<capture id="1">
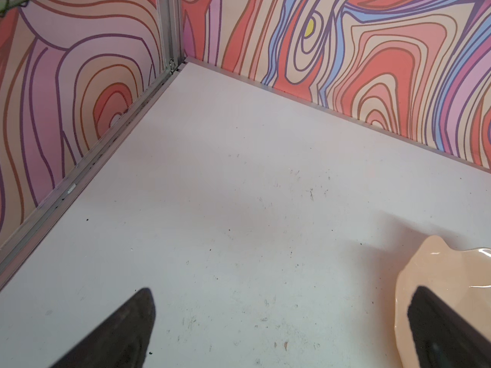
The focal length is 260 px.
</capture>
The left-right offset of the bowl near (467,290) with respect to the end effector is 0.272 m to the right.
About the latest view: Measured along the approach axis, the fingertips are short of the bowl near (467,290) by 0.184 m.
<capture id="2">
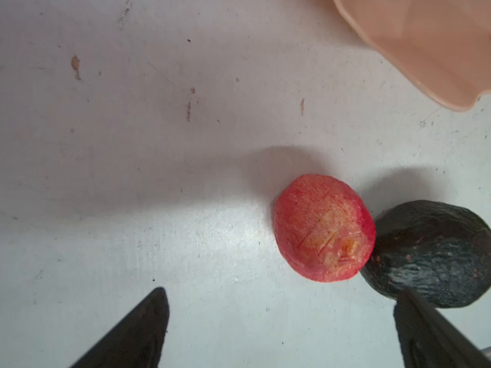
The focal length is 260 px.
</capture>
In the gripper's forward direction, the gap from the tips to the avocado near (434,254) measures 0.047 m.
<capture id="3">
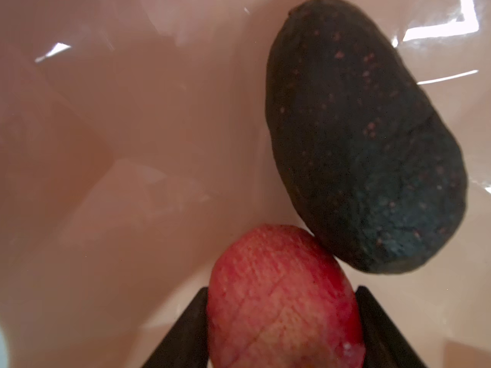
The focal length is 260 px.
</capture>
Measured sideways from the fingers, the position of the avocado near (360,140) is 0.025 m to the right.
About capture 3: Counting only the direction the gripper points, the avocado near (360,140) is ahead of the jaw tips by 0.009 m.
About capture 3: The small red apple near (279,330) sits 0.023 m from the gripper's fingertips.
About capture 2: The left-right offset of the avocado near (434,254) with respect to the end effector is 0.091 m to the right.
